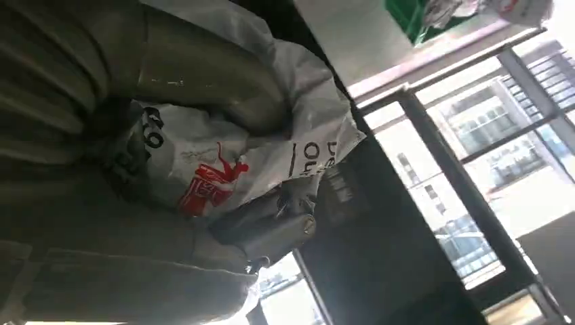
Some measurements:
<question>the spot at pixel (403, 109) or the spot at pixel (504, 244) nearer to camera</question>
<answer>The spot at pixel (504, 244).</answer>
<question>How distant is the spot at pixel (470, 225) from the spot at pixel (403, 109), in m? No need to be exact.</question>
<answer>1.3 meters.</answer>
<question>Guess how far the spot at pixel (274, 273) is from the lens. Use m. No need to be exact.</question>
<answer>2.9 meters.</answer>
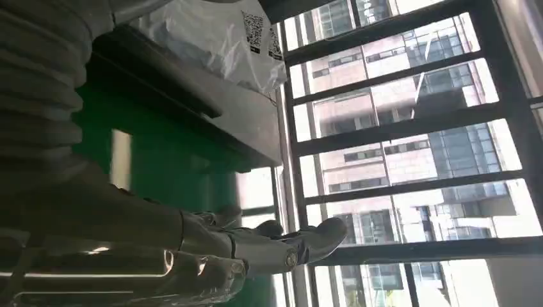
<question>the spot at pixel (260, 97) or the spot at pixel (417, 22) nearer to camera</question>
<answer>The spot at pixel (260, 97).</answer>
<question>How distant is the spot at pixel (368, 255) from the spot at pixel (417, 22), in m? No need to be exact.</question>
<answer>2.5 meters.</answer>
<question>Guess how far the spot at pixel (368, 255) is from the lens. Use m. No need to be exact.</question>
<answer>2.7 meters.</answer>
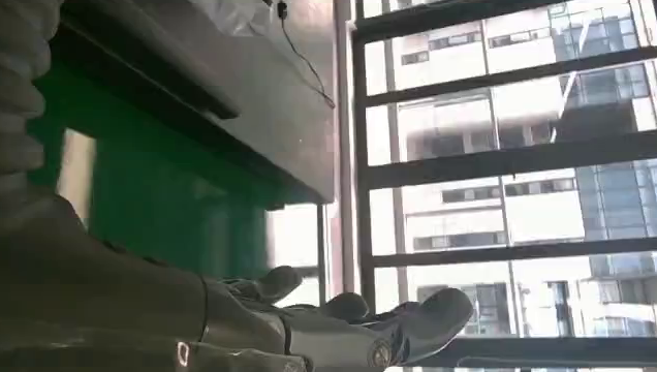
<question>the spot at pixel (376, 117) or the spot at pixel (572, 350) nearer to camera</question>
<answer>The spot at pixel (572, 350).</answer>
<question>How distant is the spot at pixel (376, 117) from the spot at pixel (385, 212), in m? No need to be exact.</question>
<answer>0.7 meters.</answer>
<question>Guess how far the spot at pixel (208, 22) is from the lens. Use m. No need to be exact.</question>
<answer>0.5 meters.</answer>
